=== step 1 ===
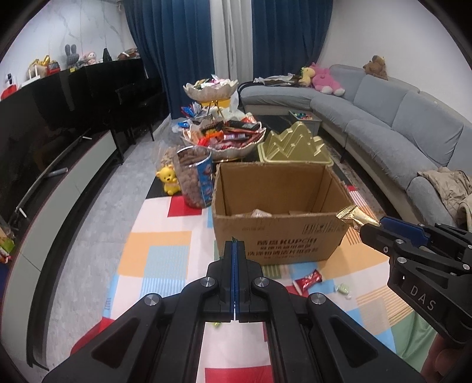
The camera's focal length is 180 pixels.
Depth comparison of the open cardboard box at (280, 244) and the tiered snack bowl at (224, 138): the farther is the tiered snack bowl.
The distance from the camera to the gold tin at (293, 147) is 43 cm.
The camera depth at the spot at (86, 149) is 106 cm.
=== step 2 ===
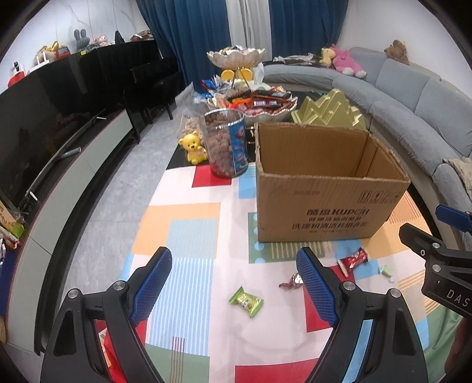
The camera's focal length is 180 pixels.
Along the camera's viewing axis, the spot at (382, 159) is 23 cm out.
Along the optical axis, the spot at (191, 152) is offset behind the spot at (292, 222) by 21 cm.
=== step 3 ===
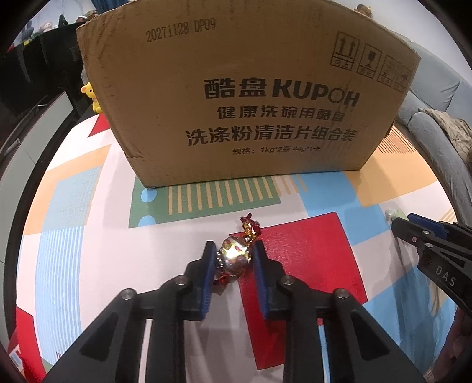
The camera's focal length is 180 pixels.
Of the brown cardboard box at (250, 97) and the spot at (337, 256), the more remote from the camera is the spot at (337, 256).
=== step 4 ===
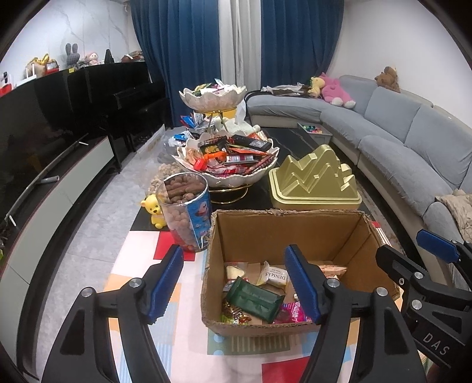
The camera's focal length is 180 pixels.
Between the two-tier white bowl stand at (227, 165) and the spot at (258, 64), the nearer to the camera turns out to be the two-tier white bowl stand at (227, 165).
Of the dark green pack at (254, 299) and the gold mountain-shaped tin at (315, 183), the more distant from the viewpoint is the gold mountain-shaped tin.
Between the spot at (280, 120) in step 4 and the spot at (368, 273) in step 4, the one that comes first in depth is the spot at (368, 273) in step 4.
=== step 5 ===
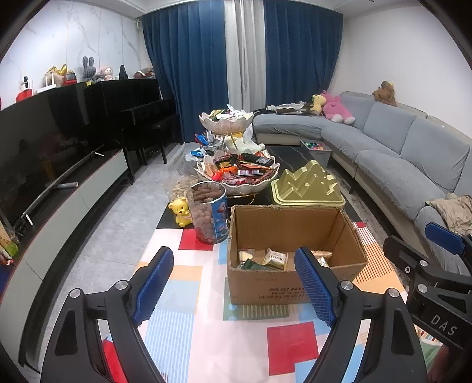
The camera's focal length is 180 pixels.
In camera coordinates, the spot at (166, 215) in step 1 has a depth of 47 cm.
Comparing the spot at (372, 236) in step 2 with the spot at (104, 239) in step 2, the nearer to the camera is the spot at (372, 236) in step 2.
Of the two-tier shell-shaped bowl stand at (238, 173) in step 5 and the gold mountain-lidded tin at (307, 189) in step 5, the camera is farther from the two-tier shell-shaped bowl stand.
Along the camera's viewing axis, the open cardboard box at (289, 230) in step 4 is 26 cm out.
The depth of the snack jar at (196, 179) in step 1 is 42 cm.
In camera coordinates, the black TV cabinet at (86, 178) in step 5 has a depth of 100 cm.
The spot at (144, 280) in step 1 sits 33 cm from the camera.
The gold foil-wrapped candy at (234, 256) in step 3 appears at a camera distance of 11 cm.
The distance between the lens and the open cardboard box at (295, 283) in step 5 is 26 cm.
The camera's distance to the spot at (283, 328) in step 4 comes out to 14 cm.
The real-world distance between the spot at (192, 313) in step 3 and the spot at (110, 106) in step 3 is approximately 12 cm.
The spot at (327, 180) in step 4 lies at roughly 32 cm from the camera.
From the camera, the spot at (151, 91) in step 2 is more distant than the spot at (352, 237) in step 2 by 127 cm.
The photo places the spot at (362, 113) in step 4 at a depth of 151 cm.
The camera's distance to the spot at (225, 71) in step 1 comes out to 205 cm.
